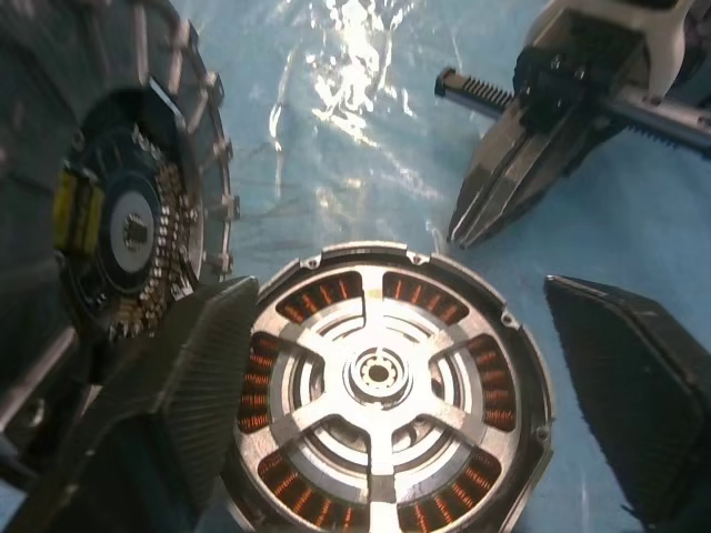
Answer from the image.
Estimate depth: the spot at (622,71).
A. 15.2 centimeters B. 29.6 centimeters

A. 15.2 centimeters

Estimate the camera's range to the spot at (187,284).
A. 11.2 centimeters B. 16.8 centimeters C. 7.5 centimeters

A. 11.2 centimeters

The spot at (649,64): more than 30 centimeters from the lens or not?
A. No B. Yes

A. No

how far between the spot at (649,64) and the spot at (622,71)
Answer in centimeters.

1.1 centimeters

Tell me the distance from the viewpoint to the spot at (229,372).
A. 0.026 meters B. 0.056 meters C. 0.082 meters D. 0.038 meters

C. 0.082 meters

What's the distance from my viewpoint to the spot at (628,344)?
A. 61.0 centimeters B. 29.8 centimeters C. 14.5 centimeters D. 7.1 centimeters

D. 7.1 centimeters

